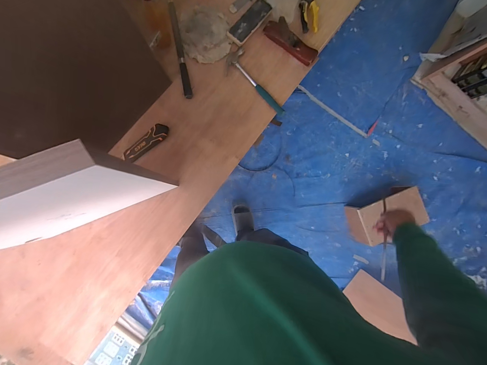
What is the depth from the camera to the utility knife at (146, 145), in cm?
65.7
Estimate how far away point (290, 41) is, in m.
0.69
